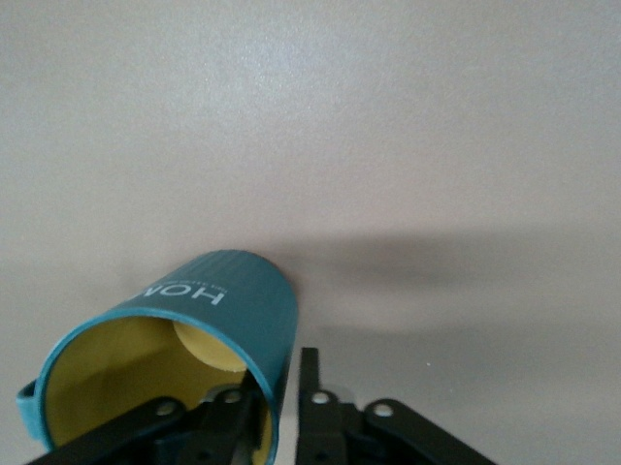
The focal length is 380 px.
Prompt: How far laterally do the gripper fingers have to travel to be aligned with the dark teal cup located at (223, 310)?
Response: left 2.1 centimeters

